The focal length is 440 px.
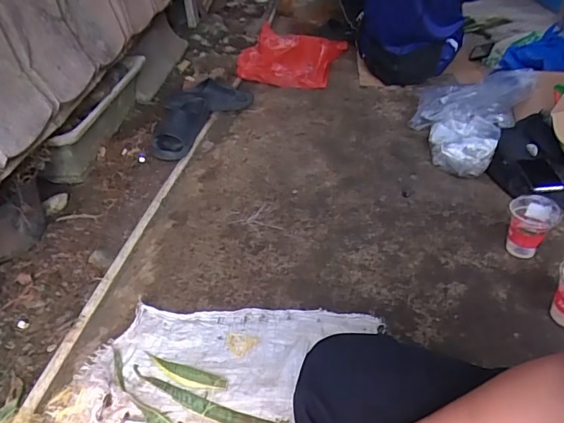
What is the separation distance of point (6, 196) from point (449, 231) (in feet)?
3.123

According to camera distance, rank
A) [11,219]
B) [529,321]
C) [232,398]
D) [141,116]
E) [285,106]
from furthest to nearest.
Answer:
1. [285,106]
2. [141,116]
3. [11,219]
4. [529,321]
5. [232,398]

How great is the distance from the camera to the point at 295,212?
109.3 cm

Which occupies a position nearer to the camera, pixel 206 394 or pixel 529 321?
pixel 206 394

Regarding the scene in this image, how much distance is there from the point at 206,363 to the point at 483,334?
1.627 feet

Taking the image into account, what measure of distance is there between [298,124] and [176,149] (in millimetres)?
413

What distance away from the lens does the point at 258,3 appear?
2034mm

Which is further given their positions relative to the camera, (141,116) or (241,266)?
(141,116)

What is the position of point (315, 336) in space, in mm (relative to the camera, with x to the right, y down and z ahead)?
(61, 228, 813)

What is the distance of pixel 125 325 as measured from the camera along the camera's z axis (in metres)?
0.863

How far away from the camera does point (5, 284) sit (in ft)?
3.019

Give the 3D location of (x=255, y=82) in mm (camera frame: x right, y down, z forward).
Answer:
(-100, -477, 1641)

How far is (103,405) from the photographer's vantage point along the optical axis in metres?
0.714

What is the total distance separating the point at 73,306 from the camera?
88.1 centimetres

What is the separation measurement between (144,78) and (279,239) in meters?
0.766

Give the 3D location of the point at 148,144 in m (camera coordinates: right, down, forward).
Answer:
(-0.385, -0.192, 1.283)

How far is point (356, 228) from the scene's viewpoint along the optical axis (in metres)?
1.045

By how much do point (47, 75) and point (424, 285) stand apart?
85.4 cm

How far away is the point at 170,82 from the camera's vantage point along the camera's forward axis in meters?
1.559

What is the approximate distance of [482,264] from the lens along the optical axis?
37.26 inches

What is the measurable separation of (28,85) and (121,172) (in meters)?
0.409

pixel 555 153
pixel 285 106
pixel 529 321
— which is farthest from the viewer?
pixel 285 106
